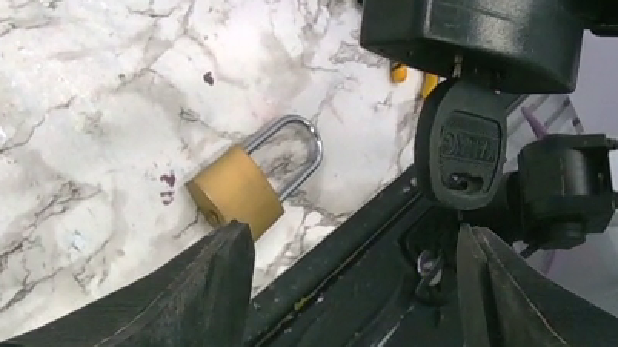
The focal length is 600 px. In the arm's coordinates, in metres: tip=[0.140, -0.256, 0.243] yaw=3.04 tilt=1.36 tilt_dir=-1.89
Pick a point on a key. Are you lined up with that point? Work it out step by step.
Key: at (460, 142)
Going straight down, the gripper lands at: (354, 240)
Gap right in the picture ≈ -0.001 m
Gap up in the picture ≈ 0.014 m
Picture right, in the arm's axes = (cos(yaw), sin(yaw)) = (cos(3.04), sin(3.04)) = (-0.995, 0.101)
Picture up, in the arm's axes = (-sin(yaw), cos(yaw)) = (-0.101, -0.995)
Move = gap right × picture right + gap up × picture up = -0.001 × (-0.995, 0.101) + 0.014 × (-0.101, -0.995) = (0.000, -0.014) m
Target = tip + move = (0.140, -0.256) + (0.000, -0.014) = (0.140, -0.270) m
Length of the move = √(0.000² + (-0.014)²) = 0.014 m
Lined up (within 0.02 m)? 0.014 < 0.02, so yes
